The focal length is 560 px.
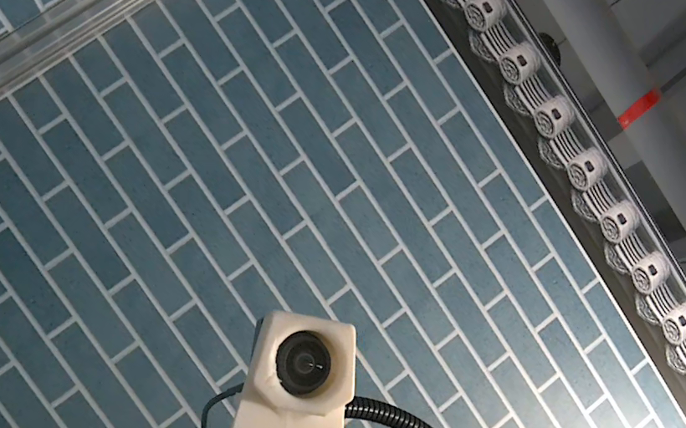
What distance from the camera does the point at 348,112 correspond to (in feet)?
2.320

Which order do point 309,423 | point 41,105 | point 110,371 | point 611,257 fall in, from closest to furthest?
point 309,423 → point 110,371 → point 41,105 → point 611,257

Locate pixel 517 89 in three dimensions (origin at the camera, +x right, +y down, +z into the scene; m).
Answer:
(0.219, -0.136, 0.751)

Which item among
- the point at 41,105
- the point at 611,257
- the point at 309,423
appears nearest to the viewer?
the point at 309,423

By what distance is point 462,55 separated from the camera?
74.8 cm

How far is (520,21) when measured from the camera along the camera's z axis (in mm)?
770

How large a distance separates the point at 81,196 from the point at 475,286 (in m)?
0.460

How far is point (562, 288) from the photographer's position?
69.6 centimetres

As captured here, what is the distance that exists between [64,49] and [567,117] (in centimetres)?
59.3

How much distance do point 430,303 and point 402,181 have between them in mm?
141

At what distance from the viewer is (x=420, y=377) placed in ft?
2.112

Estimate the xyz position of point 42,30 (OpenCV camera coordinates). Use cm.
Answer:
(-31.7, -17.1, 66.2)

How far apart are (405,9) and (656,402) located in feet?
1.832

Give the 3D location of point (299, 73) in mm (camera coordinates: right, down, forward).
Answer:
(-50, -143, 710)

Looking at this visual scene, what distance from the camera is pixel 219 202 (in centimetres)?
66.3

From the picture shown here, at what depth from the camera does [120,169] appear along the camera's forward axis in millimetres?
657

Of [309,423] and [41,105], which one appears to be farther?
[41,105]

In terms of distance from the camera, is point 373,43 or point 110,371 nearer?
point 110,371

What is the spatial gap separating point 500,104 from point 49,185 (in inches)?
21.06

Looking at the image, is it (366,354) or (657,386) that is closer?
(366,354)

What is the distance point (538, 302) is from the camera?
68.7 centimetres

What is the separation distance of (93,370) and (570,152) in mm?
621

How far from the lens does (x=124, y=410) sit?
59.9 cm
